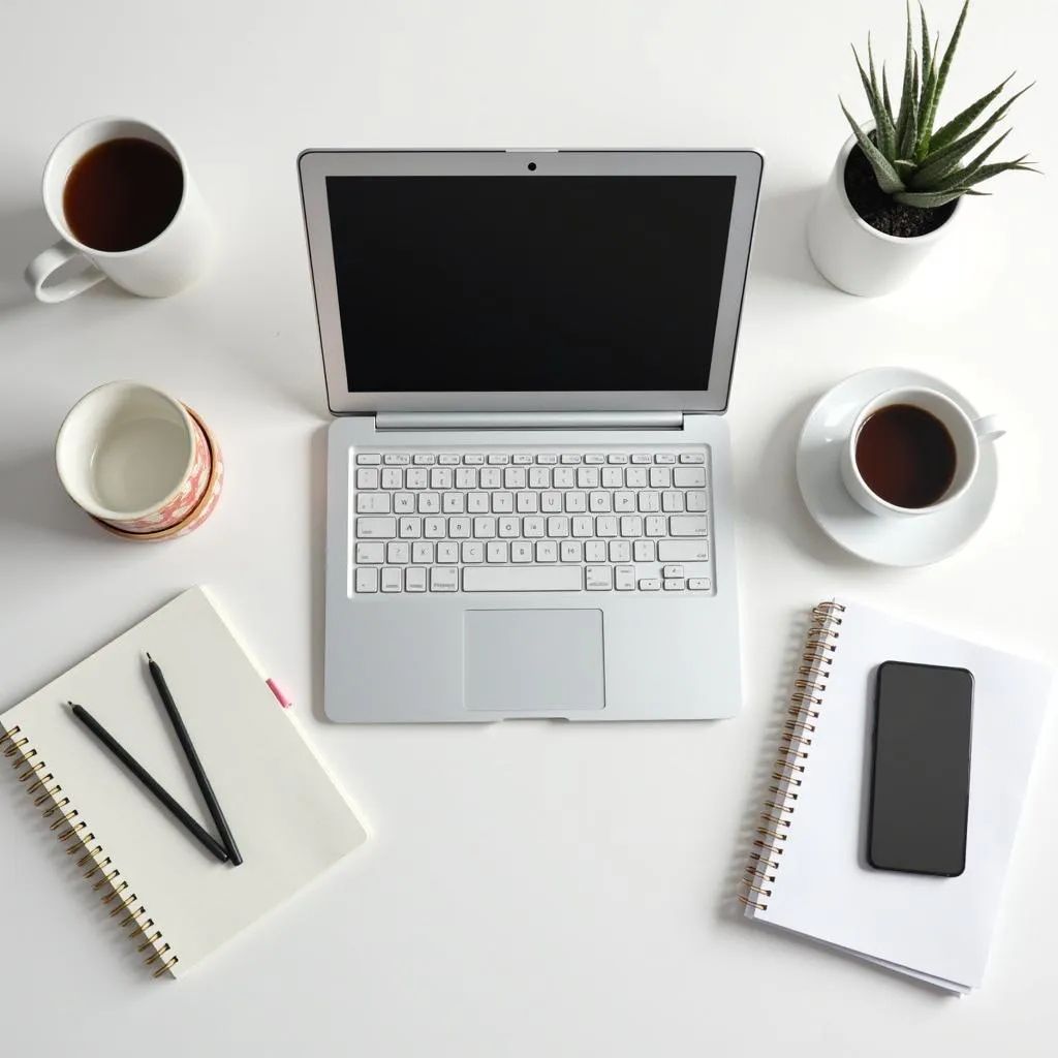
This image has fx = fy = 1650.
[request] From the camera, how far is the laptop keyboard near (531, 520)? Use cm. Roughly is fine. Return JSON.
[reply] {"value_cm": 124}
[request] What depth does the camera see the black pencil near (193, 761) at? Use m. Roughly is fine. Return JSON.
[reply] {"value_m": 1.19}
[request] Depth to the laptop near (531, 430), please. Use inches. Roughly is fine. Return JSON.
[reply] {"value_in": 49}
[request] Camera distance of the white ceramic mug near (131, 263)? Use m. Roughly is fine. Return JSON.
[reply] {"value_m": 1.22}
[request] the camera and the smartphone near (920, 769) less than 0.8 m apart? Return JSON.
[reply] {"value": false}
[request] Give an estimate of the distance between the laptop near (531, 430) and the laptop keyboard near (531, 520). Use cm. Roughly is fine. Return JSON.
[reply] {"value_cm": 7}
